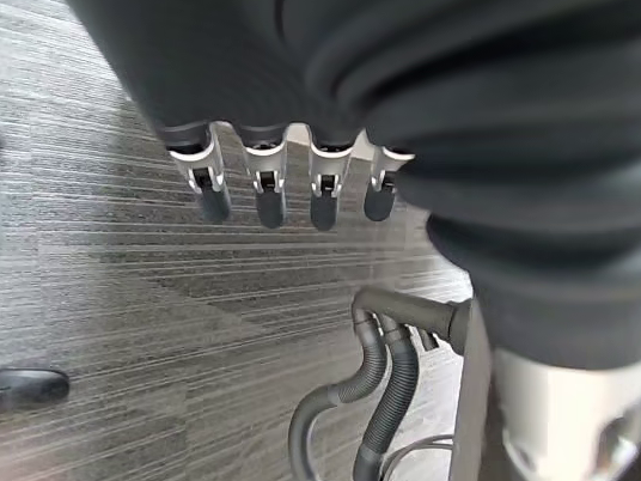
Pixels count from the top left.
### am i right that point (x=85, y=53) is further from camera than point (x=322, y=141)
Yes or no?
yes

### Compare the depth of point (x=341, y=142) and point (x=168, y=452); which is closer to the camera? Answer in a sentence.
In the comparison between point (x=341, y=142) and point (x=168, y=452), the closer to the camera is point (x=341, y=142).

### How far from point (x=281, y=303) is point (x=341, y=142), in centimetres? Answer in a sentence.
Point (x=341, y=142) and point (x=281, y=303) are 73.3cm apart.

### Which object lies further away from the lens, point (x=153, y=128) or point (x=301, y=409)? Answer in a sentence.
When point (x=153, y=128) and point (x=301, y=409) are compared by camera distance, the farther is point (x=301, y=409).

